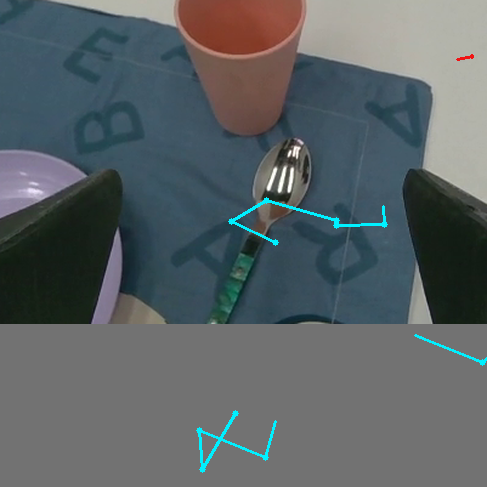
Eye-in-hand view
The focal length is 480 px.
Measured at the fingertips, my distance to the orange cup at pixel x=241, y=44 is 26.0 cm.
